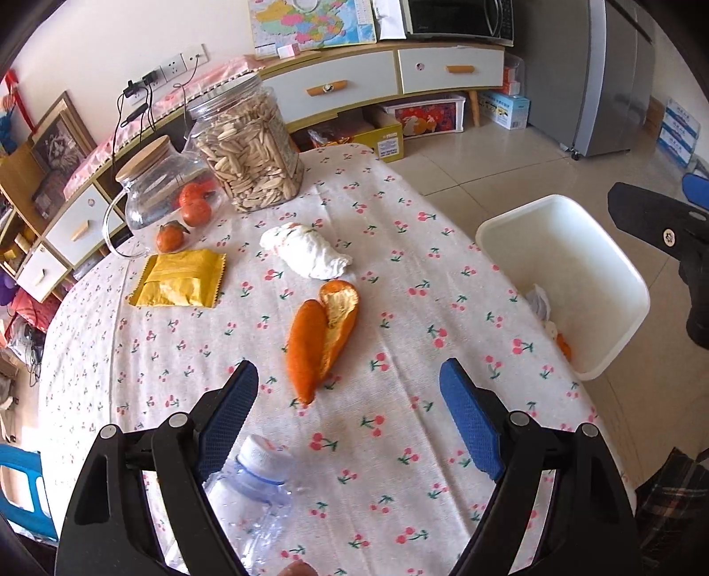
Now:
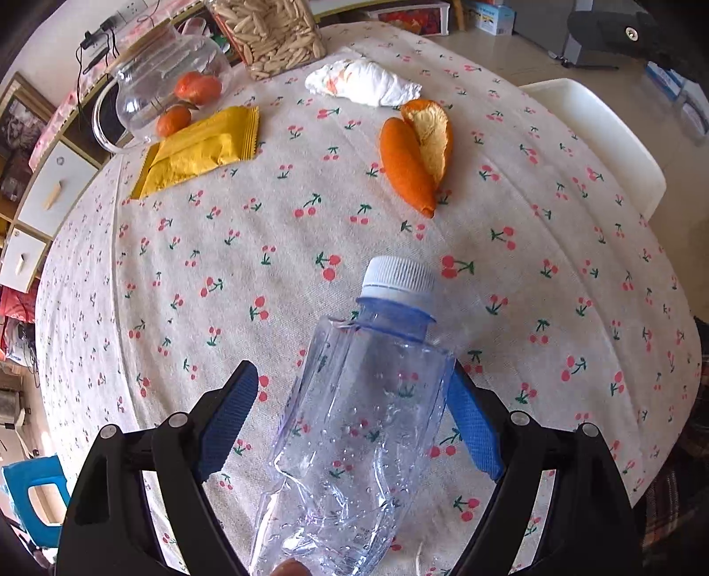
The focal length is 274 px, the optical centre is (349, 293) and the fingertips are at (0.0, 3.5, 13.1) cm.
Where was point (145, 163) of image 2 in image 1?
[144, 271]
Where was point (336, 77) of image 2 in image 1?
[279, 244]
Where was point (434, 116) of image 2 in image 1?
[348, 298]
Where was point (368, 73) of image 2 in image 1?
[302, 246]
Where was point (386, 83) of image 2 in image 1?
[314, 258]
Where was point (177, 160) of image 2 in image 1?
[164, 285]
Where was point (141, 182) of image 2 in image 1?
[139, 290]
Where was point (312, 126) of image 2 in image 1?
[258, 286]
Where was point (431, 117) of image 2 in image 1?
[345, 299]
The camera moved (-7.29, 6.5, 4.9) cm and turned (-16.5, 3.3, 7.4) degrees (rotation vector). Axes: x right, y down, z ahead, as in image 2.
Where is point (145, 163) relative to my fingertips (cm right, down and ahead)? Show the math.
In image 1: (144, 271)
Lens distortion: too large to triangulate
Estimated depth ≈ 19.1 cm
Right of the camera ≈ -20.2 cm
Down from the camera ≈ -12.9 cm
Offset = (right, down, depth) − fingertips = (-20.2, -12.9, 19.1) − (0.0, 3.5, 13.1) = (-20.2, -16.4, 6.0) cm
Is that point where the fingertips would close? no
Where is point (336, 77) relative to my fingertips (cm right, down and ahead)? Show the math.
In image 1: (279, 244)
Lens distortion: significant, but it mostly cancels in the depth
Corrected for the turn = (279, 244) rotated by (16.5, -3.3, -7.4) degrees = (242, 166)
Parallax in x = 242 − 336 = -94 px
Pixels from centre = 242 − 349 = -107 px
Depth = (focal length × move right − pixels from centre × move ahead) / parallax = (274 × (-7.29) − (-107) × 4.9) / (-94) = (-1997.46 − (-524.3)) / (-94) = -1473.16 / (-94) = 15.7 cm
Right of the camera ≈ -1.0 cm
Down from the camera ≈ -16.1 cm
Offset = (right, down, depth) − fingertips = (-1.0, -16.1, 15.7) − (0.0, 3.5, 13.1) = (-1.0, -19.6, 2.6) cm
Is that point where the fingertips would close? no
